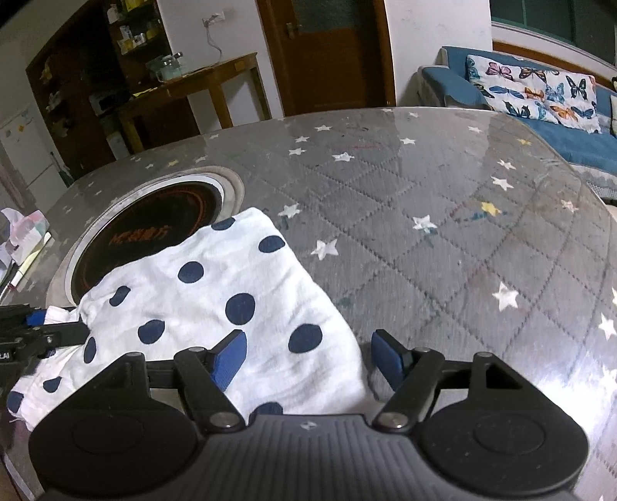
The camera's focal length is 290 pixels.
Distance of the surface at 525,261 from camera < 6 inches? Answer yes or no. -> no
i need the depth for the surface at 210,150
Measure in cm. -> 46.5 centimeters
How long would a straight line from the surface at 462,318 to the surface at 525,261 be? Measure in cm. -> 8.6 centimeters
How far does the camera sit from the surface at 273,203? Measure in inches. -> 11.6 inches
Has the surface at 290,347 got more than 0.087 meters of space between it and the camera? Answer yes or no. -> yes
